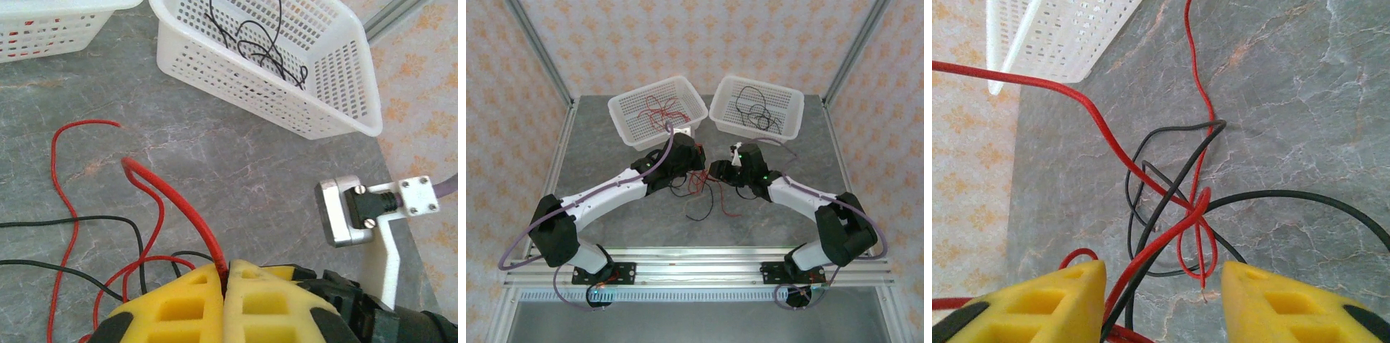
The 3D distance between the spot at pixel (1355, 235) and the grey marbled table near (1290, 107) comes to eight centimetres.
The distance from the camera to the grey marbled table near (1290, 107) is seventeen centimetres.
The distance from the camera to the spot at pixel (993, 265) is sixty-four centimetres.
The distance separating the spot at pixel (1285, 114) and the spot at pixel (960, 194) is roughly sixty-seven centimetres.
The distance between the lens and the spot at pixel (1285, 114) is seventeen centimetres.
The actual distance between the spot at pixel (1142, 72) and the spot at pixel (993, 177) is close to fifty-two centimetres.
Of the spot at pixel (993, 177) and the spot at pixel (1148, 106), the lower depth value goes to the spot at pixel (1148, 106).
